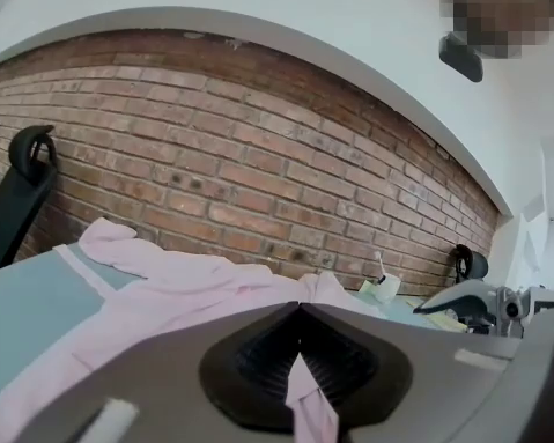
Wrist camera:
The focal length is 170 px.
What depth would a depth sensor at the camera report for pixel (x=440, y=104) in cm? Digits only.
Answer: 38.6
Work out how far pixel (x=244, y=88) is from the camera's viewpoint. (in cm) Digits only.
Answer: 44.3
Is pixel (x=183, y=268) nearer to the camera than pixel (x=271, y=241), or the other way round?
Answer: pixel (x=183, y=268)
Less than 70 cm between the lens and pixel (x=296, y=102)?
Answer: yes
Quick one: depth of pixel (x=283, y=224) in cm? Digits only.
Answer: 50.8
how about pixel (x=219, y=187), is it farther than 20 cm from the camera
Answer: yes
